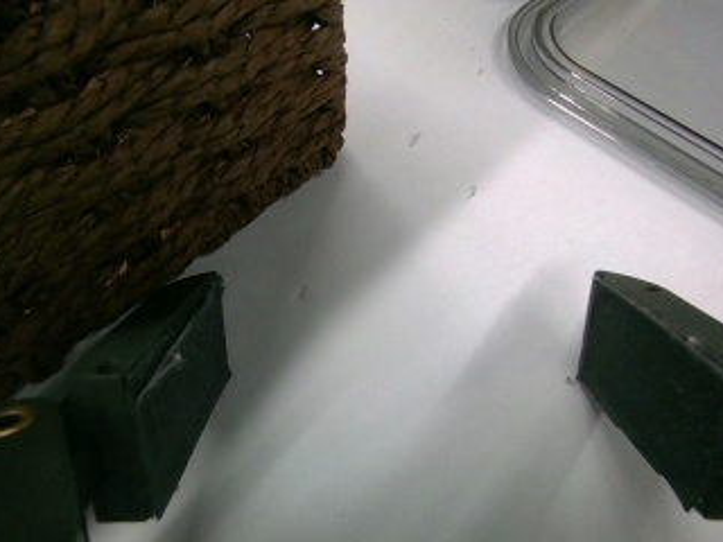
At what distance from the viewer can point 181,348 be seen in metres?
0.069

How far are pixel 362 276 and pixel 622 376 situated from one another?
5.5cm

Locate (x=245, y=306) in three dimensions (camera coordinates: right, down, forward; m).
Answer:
(-0.026, 0.008, 0.107)

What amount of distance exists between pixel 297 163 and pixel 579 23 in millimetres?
109

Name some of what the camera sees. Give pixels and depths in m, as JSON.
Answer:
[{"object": "white table", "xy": [410, 294], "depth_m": 0.109}, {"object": "bench", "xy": [410, 373], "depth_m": 0.101}]

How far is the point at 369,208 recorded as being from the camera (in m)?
0.120

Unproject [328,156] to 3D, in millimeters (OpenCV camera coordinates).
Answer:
(-8, -28, 119)

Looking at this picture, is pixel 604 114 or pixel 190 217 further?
pixel 604 114

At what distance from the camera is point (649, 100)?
0.457 feet

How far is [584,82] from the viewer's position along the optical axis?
0.466 feet

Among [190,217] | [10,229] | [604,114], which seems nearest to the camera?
[10,229]

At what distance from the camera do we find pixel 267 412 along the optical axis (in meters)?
0.096

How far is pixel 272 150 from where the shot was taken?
0.340 feet

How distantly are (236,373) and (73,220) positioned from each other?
0.042m

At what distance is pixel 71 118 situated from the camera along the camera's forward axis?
70mm

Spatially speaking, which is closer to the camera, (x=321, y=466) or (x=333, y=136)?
(x=321, y=466)

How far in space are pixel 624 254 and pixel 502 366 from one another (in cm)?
4.3

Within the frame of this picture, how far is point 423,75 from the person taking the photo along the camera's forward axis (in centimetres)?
14.4
